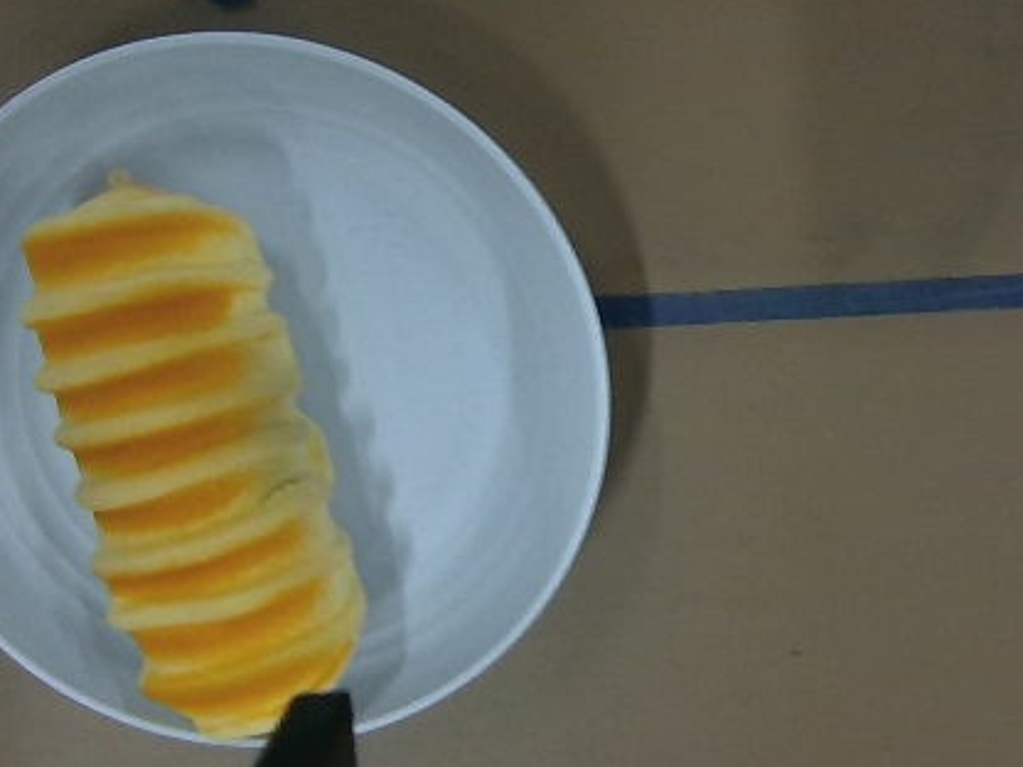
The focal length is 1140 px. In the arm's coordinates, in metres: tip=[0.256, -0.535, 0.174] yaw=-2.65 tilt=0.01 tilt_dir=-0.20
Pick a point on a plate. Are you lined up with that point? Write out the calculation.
Plate: at (434, 298)
Spot straight below the gripper: (657, 434)
Error right in the picture ≈ -0.063 m
Error up in the picture ≈ 0.042 m
Picture right, in the arm's axes = (cos(yaw), sin(yaw)) = (cos(-2.65), sin(-2.65)) = (-0.882, -0.472)
Picture up, in the arm's axes = (-sin(yaw), cos(yaw)) = (0.472, -0.882)
Move = error right × picture right + error up × picture up = -0.063 × (-0.882, -0.472) + 0.042 × (0.472, -0.882) = (0.075, -0.007) m
New position = tip + move = (0.256, -0.535) + (0.075, -0.007) = (0.331, -0.542) m
Distance to move = √(0.075² + (-0.007)²) = 0.075 m
Lined up (within 0.02 m)? 0.075 ≥ 0.02, so no
